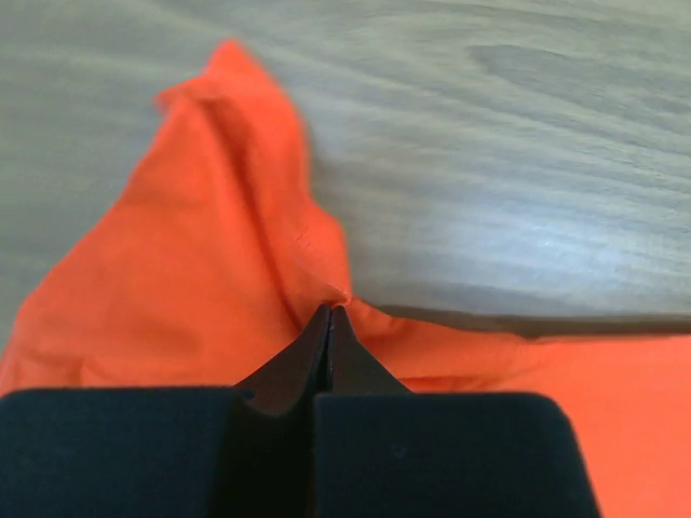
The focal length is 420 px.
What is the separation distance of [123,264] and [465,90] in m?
0.15

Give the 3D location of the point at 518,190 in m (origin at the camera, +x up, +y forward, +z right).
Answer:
(0.030, 0.167, 0.067)

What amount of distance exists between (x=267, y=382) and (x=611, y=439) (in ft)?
0.57

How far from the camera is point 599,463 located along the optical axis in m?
0.18

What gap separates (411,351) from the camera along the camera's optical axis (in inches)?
6.87

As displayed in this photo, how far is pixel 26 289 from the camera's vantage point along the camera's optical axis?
172 mm

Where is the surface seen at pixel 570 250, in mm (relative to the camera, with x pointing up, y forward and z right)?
(6, 171, 90)

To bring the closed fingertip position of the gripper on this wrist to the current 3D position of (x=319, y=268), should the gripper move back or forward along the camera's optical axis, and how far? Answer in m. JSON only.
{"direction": "forward", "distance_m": 0.021}

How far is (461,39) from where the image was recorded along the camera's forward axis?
158mm

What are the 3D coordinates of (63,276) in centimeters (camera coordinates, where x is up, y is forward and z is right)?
(-0.5, 17.0, -11.6)

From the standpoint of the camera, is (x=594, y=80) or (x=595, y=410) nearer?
(x=594, y=80)

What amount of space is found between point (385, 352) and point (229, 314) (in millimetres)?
66

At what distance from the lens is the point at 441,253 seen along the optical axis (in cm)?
17.1

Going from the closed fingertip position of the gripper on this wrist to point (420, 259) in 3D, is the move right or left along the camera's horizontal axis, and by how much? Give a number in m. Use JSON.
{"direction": "right", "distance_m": 0.035}

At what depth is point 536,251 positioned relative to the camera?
171 mm

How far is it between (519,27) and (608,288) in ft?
0.36

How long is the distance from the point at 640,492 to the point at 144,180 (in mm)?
250

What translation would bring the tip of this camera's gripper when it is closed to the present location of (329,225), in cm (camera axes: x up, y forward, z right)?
(3.2, 1.8, -0.2)

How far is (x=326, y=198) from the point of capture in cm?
16.7

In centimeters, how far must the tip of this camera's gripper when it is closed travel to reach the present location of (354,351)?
5.0

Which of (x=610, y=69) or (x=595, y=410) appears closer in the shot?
(x=610, y=69)

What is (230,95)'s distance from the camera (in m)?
0.16

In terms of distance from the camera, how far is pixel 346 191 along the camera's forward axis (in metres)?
0.17

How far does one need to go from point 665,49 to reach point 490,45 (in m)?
0.07
